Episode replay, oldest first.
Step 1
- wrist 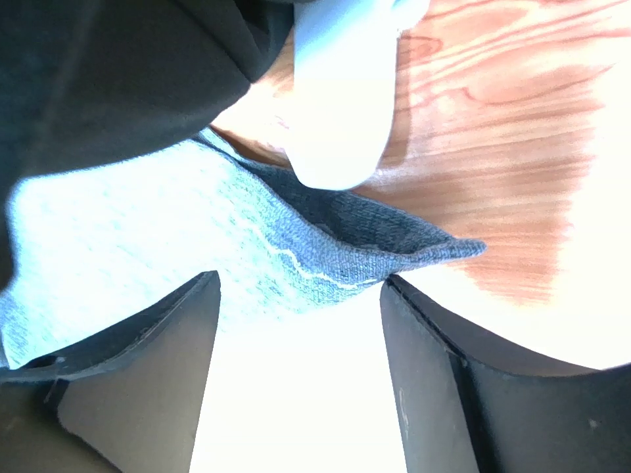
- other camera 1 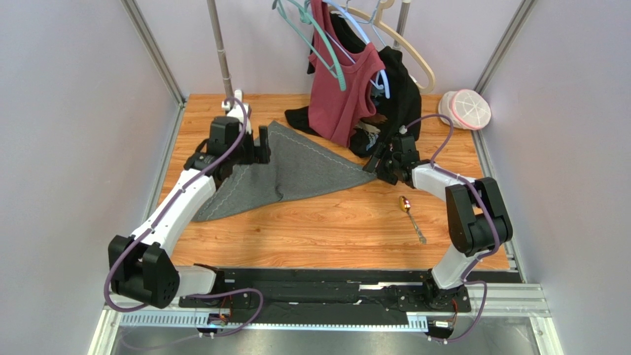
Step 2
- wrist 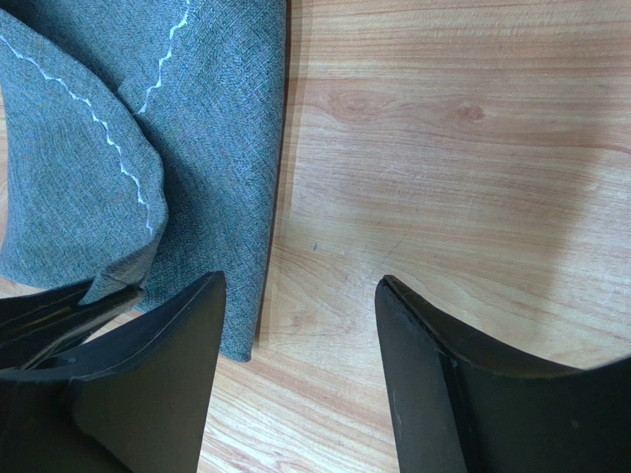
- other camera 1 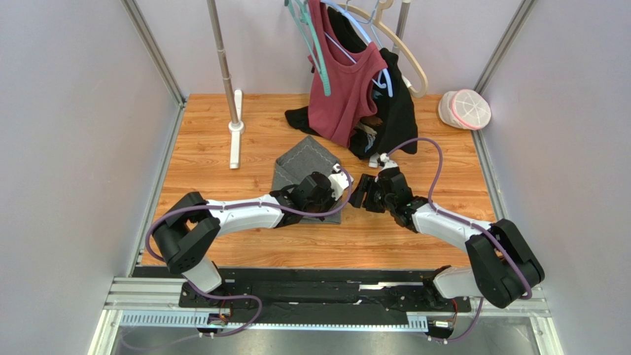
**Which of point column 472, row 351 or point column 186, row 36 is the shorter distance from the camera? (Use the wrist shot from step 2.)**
point column 472, row 351

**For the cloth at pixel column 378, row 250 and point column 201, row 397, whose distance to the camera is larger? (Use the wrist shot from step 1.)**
cloth at pixel column 378, row 250

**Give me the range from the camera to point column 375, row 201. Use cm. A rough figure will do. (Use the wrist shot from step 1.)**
16

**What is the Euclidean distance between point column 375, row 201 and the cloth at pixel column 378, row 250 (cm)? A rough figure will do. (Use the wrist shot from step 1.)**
2

